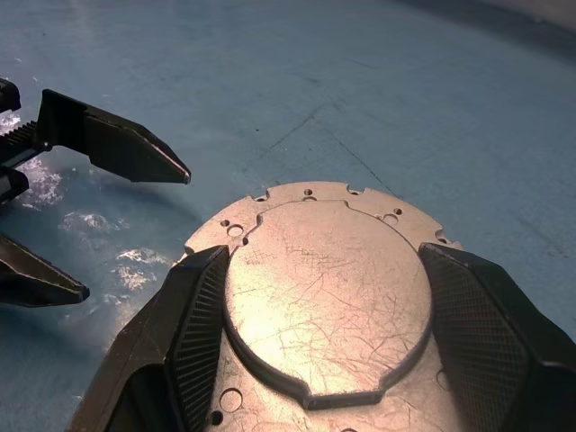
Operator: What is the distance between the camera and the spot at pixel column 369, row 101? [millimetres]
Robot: about 268 millimetres
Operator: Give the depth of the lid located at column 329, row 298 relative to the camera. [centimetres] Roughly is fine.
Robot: about 9 centimetres
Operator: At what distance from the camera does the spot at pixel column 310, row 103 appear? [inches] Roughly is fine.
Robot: about 10 inches
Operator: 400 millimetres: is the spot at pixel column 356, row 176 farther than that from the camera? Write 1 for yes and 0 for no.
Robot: 0
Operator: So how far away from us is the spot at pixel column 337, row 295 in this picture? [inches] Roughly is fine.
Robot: about 4 inches
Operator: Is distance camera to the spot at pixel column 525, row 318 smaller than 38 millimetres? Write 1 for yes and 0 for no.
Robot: 0
